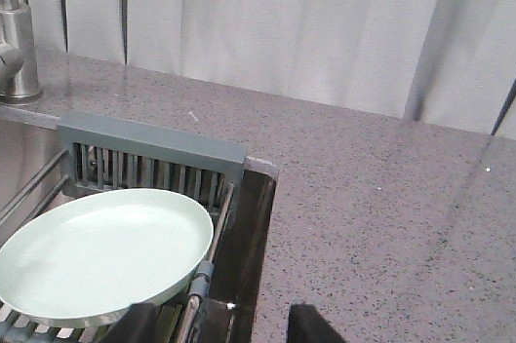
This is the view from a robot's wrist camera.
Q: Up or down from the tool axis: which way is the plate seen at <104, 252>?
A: down
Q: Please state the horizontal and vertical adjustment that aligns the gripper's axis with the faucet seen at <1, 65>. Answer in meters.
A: 0.209 m to the left / 0.038 m up
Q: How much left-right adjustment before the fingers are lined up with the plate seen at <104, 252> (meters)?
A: 0.103 m to the left
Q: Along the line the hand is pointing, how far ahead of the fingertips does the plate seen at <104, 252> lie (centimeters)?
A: 28.9 cm
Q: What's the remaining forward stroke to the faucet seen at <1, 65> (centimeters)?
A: 39.1 cm
